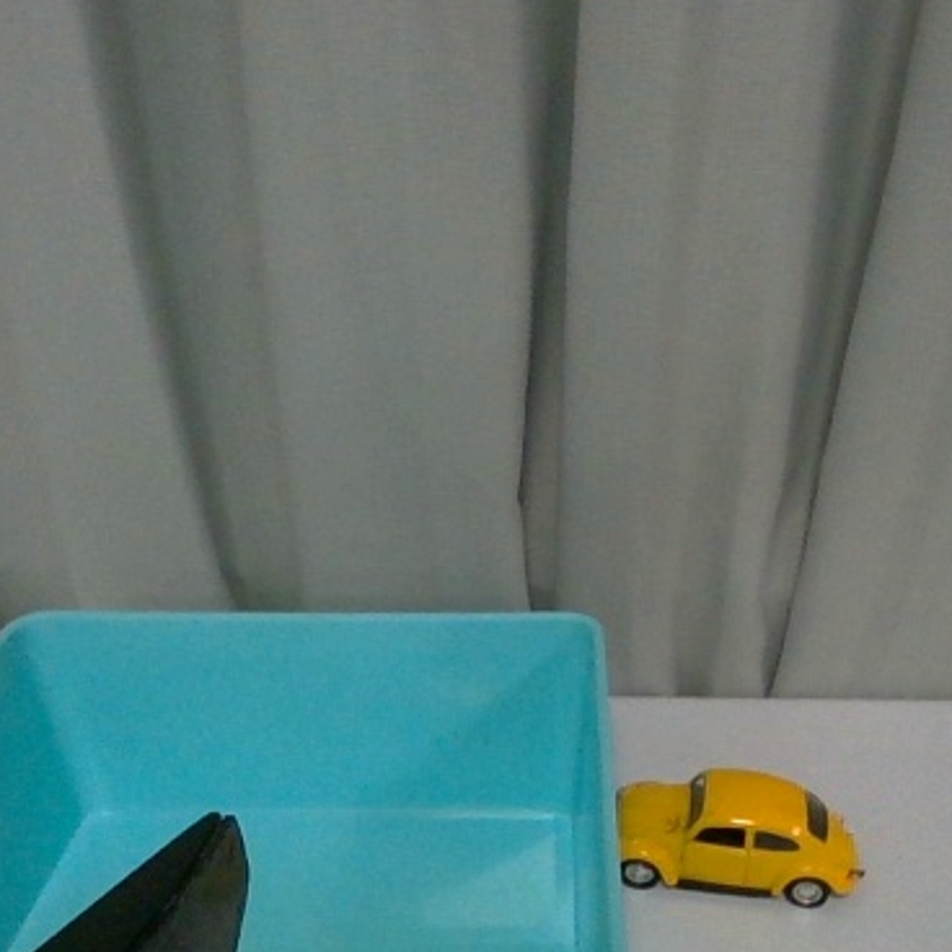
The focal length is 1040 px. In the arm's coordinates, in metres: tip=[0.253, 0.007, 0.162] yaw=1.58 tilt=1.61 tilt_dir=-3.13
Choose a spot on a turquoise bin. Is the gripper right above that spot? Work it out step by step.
Turquoise bin: pixel (283, 852)
Spot straight below the gripper: below the picture
Gap right in the picture ≈ -0.120 m
Gap up in the picture ≈ 0.266 m
Picture right, in the arm's axes = (cos(yaw), sin(yaw)) = (cos(1.58), sin(1.58)) = (-0.009, 1.000)
Picture up, in the arm's axes = (-sin(yaw), cos(yaw)) = (-1.000, -0.009)
Move = gap right · picture right + gap up · picture up = -0.120 · (-0.009, 1.000) + 0.266 · (-1.000, -0.009) = (-0.265, -0.122) m
Target = tip + move = (0.253, 0.007) + (-0.265, -0.122) = (-0.012, -0.115) m
Distance to move = √((-0.265)² + (-0.122)²) = 0.292 m
Lined up (within 0.02 m)? 0.292 ≥ 0.02, so no
